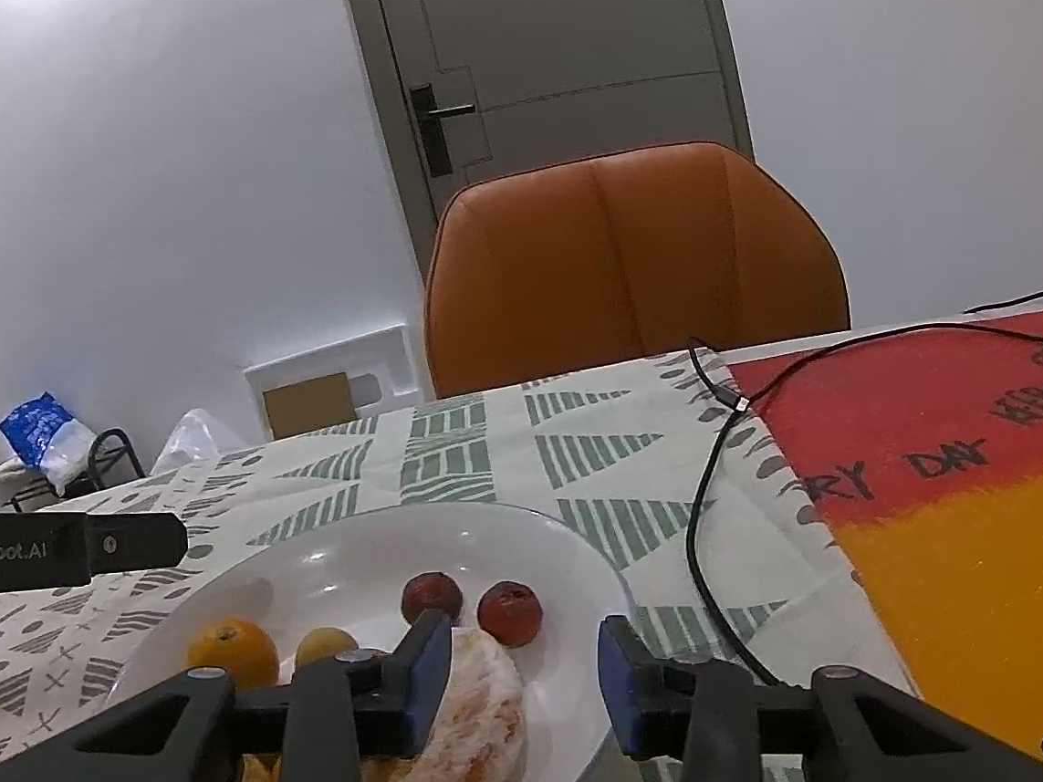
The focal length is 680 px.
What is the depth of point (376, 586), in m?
0.302
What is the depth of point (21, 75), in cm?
135.1
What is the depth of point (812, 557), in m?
0.256
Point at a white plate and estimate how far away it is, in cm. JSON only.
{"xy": [342, 572], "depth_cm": 30.6}
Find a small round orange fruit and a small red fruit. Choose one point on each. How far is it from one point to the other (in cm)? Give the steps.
Small round orange fruit: pixel (235, 646), depth ≈ 25.2 cm
Small red fruit: pixel (509, 609), depth ≈ 25.6 cm
Gap in the image plane ≈ 11.2 cm
Depth gap = 25.6 - 25.2 = 0.4 cm
Total distance = √(gap in the image plane² + depth gap²) = √(11.2² + 0.4²) = 11.2 cm
